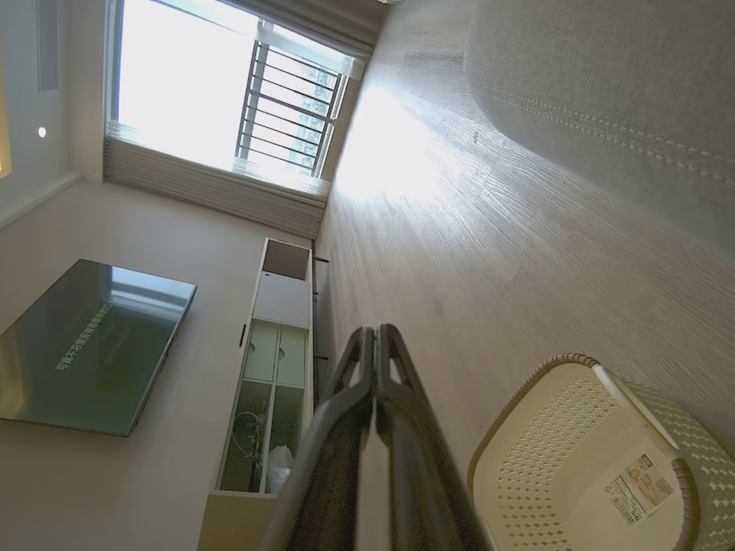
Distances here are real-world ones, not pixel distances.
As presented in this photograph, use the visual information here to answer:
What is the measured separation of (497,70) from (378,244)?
4.661ft

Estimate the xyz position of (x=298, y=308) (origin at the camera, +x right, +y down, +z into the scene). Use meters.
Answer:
(-0.376, 0.180, 2.094)

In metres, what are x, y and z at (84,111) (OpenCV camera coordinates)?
(-2.166, -1.259, 2.885)

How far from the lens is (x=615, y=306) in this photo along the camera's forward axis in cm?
54.9

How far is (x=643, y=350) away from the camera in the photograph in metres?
0.493

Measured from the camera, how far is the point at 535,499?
1.724 ft

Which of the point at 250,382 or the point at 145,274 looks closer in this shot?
the point at 250,382

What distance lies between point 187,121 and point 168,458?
8.880ft

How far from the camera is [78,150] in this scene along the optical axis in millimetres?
3024

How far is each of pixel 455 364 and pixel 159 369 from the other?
155.0 centimetres

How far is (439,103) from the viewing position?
1393mm

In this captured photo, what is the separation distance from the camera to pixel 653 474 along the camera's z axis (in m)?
0.440

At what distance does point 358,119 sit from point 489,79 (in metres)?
2.804

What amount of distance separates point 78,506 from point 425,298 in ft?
4.742

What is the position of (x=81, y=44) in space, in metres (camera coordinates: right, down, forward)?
(-2.037, -1.647, 2.655)

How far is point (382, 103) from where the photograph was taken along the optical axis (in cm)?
227.4

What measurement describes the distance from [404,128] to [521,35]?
154.0 centimetres

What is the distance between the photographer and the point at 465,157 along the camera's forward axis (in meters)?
1.109

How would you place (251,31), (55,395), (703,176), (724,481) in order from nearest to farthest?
(703,176)
(724,481)
(55,395)
(251,31)

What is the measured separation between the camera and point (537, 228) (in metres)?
0.746

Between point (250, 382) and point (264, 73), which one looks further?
point (264, 73)

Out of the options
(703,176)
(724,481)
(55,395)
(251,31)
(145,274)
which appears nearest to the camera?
(703,176)
